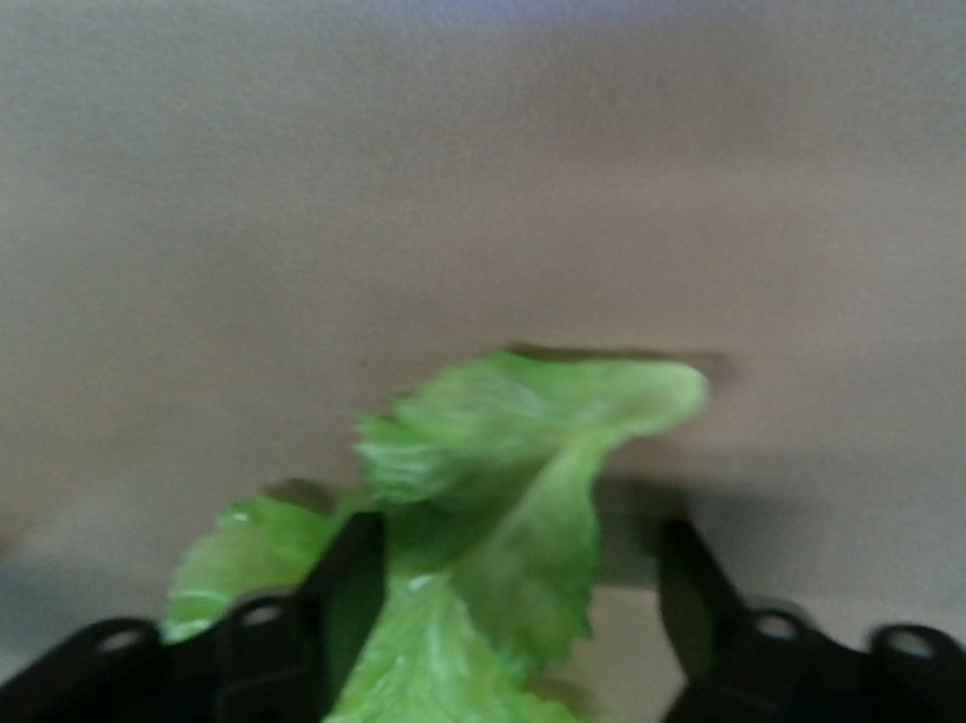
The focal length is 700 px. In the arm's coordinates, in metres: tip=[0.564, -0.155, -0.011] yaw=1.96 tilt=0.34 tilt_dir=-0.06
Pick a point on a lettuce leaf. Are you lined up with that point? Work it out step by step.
Lettuce leaf: pixel (482, 465)
Going straight down, the gripper lands at: (530, 547)
Gap right in the image ≈ -0.005 m
Gap up in the image ≈ 0.036 m
Image right, in the arm's axes = (cos(yaw), sin(yaw)) = (cos(1.96), sin(1.96)) = (-0.379, 0.925)
Image up, in the arm's axes = (-sin(yaw), cos(yaw)) = (-0.925, -0.379)
Move = gap right · image right + gap up · image up = -0.005 · (-0.379, 0.925) + 0.036 · (-0.925, -0.379) = (-0.031, -0.018) m
Goal = tip + move = (0.564, -0.155) + (-0.031, -0.018) = (0.533, -0.173) m
Length of the move = √((-0.031)² + (-0.018)²) = 0.036 m
Lined up (within 0.02 m)? 0.036 ≥ 0.02, so no
